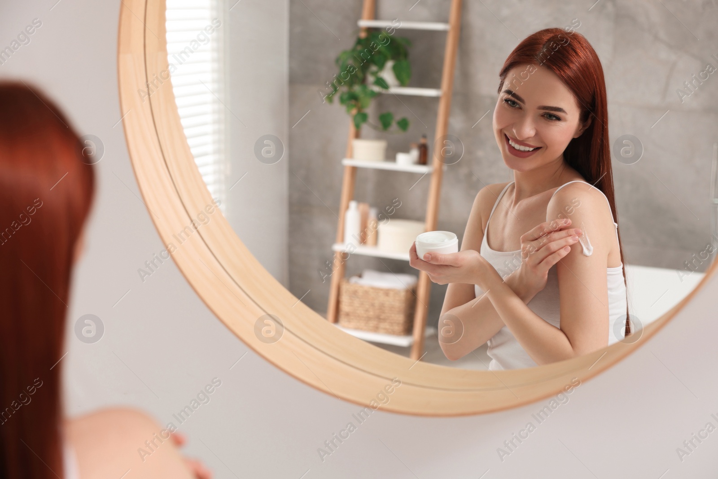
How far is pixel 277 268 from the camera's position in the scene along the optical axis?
245cm

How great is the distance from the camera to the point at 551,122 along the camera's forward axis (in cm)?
75

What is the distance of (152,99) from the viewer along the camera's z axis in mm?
732

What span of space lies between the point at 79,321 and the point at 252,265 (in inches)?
8.8

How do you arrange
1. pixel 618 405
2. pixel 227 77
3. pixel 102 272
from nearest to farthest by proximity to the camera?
1. pixel 618 405
2. pixel 102 272
3. pixel 227 77

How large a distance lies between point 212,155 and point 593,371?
177 centimetres

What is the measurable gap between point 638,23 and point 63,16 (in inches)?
69.6

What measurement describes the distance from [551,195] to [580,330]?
0.19 meters

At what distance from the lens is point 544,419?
0.60 metres

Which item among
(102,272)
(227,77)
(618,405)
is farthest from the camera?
(227,77)

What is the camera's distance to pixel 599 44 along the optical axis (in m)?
1.95

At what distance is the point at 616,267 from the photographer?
773 millimetres

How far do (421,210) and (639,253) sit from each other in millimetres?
767

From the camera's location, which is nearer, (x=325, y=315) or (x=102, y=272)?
(x=102, y=272)

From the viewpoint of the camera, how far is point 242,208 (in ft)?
7.35

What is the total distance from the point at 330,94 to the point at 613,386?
1.74m

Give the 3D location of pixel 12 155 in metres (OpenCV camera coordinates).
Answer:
(-0.34, -0.08, 0.59)

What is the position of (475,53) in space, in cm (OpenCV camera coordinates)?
(41, -65, 210)

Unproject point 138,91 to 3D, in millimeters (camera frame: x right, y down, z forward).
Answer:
(-263, -177, 721)

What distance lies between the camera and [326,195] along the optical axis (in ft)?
7.88

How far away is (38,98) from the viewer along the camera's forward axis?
0.71 m

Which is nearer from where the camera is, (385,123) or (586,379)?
(586,379)
